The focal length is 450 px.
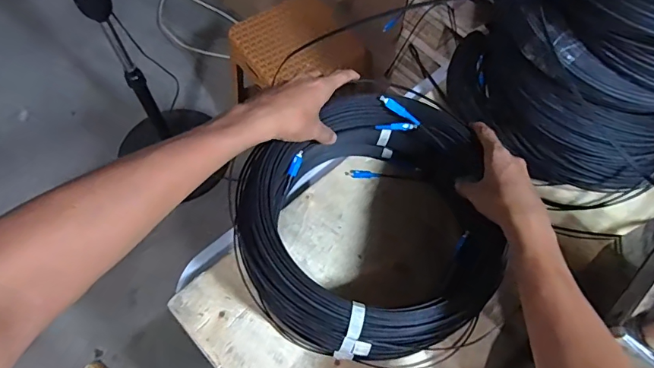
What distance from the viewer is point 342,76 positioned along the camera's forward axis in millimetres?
546

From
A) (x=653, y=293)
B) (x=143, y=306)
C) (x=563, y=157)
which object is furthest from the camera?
(x=143, y=306)

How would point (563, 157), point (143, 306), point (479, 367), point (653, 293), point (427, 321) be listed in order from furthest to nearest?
point (143, 306)
point (563, 157)
point (479, 367)
point (427, 321)
point (653, 293)

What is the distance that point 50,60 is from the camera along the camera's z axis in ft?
6.294

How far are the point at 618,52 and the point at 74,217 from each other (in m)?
0.564

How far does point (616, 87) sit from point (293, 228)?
442mm

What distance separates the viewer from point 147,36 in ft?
5.425

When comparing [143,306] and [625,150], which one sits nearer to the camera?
[625,150]

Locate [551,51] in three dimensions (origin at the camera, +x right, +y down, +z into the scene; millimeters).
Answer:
(267, -158, 523)

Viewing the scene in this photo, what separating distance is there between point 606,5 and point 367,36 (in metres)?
0.927

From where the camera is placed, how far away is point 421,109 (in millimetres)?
746

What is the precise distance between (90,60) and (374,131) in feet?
5.564

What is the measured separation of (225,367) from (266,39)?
0.913 metres

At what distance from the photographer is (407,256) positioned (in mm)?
608

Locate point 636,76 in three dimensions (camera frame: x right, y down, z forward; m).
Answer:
(0.356, -0.124, 0.501)

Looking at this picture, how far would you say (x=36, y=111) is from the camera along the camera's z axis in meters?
1.743

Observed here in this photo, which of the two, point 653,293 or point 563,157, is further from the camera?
point 563,157

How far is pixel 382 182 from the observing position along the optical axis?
2.217 feet

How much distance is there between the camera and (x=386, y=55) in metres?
1.384

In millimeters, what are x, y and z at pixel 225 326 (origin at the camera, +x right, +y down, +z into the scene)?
(-127, 178, 566)

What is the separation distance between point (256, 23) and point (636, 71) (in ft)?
3.147

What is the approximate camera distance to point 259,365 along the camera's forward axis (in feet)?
1.788

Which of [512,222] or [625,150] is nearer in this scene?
[512,222]
